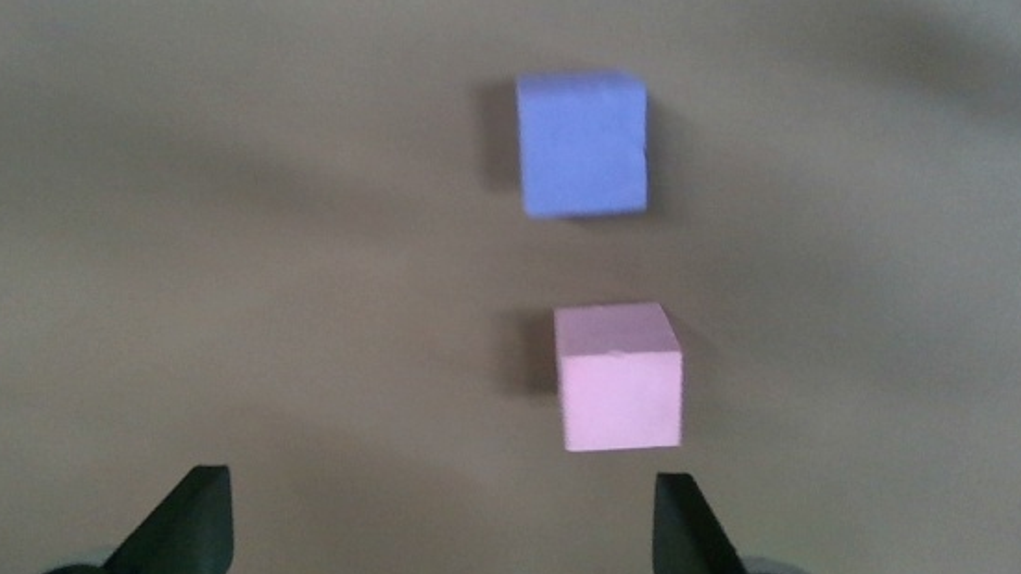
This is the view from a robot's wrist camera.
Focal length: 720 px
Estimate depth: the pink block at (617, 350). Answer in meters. 0.371 m.
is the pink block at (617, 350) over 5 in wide No.
